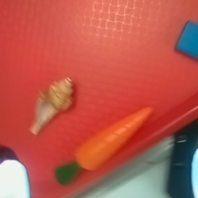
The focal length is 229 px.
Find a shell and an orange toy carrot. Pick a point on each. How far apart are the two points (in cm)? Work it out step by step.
Shell: at (53, 104), depth ≈ 23.1 cm
Orange toy carrot: at (109, 141), depth ≈ 22.6 cm
Gap across the image ≈ 6.8 cm
Depth gap = 23.1 − 22.6 = 0.5 cm
Total distance = √(gap across the image² + depth gap²) = √(6.8² + 0.5²) = 6.8 cm
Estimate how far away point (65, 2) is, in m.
0.24
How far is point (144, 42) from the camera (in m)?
0.24
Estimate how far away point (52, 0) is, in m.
0.25
